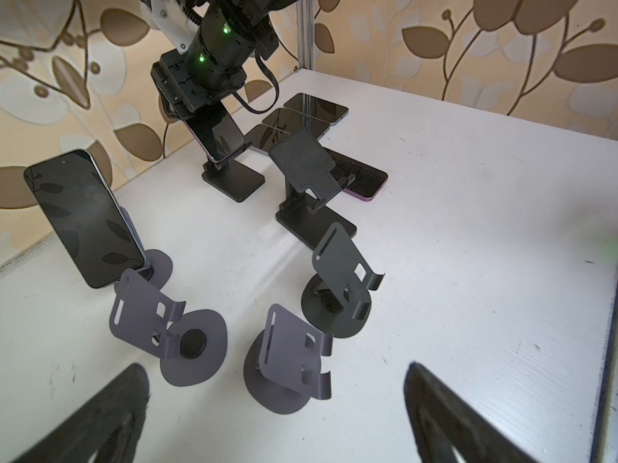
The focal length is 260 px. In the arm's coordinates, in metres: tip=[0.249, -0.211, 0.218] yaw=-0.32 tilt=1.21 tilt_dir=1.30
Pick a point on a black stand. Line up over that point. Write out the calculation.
Black stand: pixel (230, 177)
Spot straight below the gripper: (302, 444)
Error right in the image ≈ -0.107 m
Error up in the image ≈ 0.376 m
Image right, in the arm's axes = (cos(yaw), sin(yaw)) = (cos(-0.32), sin(-0.32)) = (0.949, -0.315)
Image up, in the arm's axes = (-sin(yaw), cos(yaw)) = (0.315, 0.949)
Move = error right * image right + error up * image up = -0.107 * (0.949, -0.315) + 0.376 * (0.315, 0.949) = (0.017, 0.391) m
Target = tip + move = (0.249, -0.211) + (0.017, 0.391) = (0.266, 0.180) m
Distance to move = sqrt(0.017^2 + 0.391^2) = 0.391 m
Lined up to begin with (within 0.02 m)? 0.391 >= 0.02, so no
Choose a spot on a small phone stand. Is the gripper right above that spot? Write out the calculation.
Small phone stand: pixel (284, 377)
Spot straight below the gripper: (302, 444)
Error right in the image ≈ -0.009 m
Error up in the image ≈ 0.037 m
Image right, in the arm's axes = (cos(yaw), sin(yaw)) = (cos(-0.32), sin(-0.32)) = (0.949, -0.315)
Image up, in the arm's axes = (-sin(yaw), cos(yaw)) = (0.315, 0.949)
Move = error right * image right + error up * image up = -0.009 * (0.949, -0.315) + 0.037 * (0.315, 0.949) = (0.003, 0.038) m
Target = tip + move = (0.249, -0.211) + (0.003, 0.038) = (0.252, -0.173) m
Distance to move = sqrt(0.003^2 + 0.038^2) = 0.038 m
Lined up (within 0.02 m)? 0.038 >= 0.02, so no
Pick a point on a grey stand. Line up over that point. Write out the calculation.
Grey stand: pixel (189, 346)
Spot straight below the gripper: (302, 444)
Error right in the image ≈ -0.129 m
Error up in the image ≈ 0.089 m
Image right, in the arm's axes = (cos(yaw), sin(yaw)) = (cos(-0.32), sin(-0.32)) = (0.949, -0.315)
Image up, in the arm's axes = (-sin(yaw), cos(yaw)) = (0.315, 0.949)
Move = error right * image right + error up * image up = -0.129 * (0.949, -0.315) + 0.089 * (0.315, 0.949) = (-0.094, 0.125) m
Target = tip + move = (0.249, -0.211) + (-0.094, 0.125) = (0.155, -0.086) m
Distance to move = sqrt((-0.094)^2 + 0.125^2) = 0.156 m
Lined up to begin with (within 0.02 m)? 0.156 >= 0.02, so no
